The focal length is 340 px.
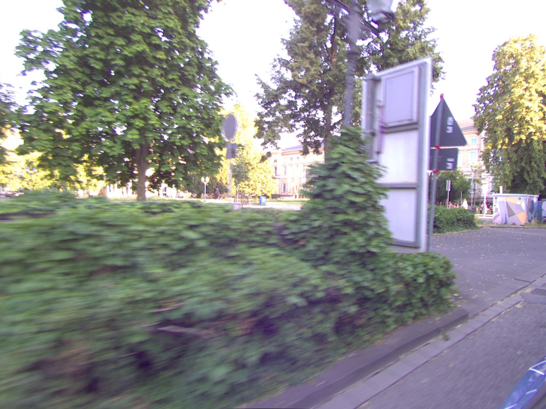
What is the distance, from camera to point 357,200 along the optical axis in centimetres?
341

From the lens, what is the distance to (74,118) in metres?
14.4

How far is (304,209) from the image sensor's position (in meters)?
3.95

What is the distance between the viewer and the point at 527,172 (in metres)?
42.5

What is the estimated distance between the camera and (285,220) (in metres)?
3.99

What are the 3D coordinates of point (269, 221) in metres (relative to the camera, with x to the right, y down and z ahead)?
(-0.03, 0.17, 3.69)

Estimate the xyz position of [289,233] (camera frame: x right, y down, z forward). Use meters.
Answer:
(0.19, 0.31, 3.77)

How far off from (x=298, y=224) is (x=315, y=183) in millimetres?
491

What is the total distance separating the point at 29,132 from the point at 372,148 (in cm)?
1405

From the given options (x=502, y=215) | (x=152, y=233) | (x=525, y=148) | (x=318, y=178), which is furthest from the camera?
(x=525, y=148)

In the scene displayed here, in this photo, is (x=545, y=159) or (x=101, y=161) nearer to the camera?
(x=101, y=161)

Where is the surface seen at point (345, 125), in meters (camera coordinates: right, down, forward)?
(0.79, -0.83, 3.73)

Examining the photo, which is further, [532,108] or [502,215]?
[532,108]

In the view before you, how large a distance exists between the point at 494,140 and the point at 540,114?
5515 millimetres

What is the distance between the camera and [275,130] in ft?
50.9

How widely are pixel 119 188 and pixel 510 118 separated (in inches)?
1689

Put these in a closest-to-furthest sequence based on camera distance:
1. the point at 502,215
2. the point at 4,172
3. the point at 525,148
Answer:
1. the point at 502,215
2. the point at 525,148
3. the point at 4,172

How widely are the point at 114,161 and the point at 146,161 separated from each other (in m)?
1.94

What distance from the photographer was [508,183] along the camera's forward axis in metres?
41.9

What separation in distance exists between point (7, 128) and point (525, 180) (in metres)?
51.4

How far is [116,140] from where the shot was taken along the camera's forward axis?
1380cm

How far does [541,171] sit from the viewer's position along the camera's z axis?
40.6 meters

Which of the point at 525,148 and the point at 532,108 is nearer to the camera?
the point at 532,108
